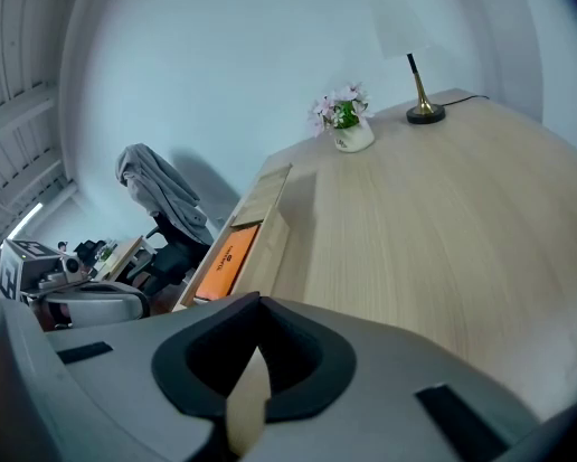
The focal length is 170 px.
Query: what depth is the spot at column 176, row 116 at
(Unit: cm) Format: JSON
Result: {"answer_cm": 77.3}
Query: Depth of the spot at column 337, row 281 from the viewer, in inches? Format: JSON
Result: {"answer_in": 10.0}
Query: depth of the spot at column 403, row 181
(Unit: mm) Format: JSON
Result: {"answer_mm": 314}
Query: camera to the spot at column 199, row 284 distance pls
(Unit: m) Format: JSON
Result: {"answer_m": 0.273}
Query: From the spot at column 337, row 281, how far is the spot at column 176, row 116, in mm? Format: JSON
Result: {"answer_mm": 1218}
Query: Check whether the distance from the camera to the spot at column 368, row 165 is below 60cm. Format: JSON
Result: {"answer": true}
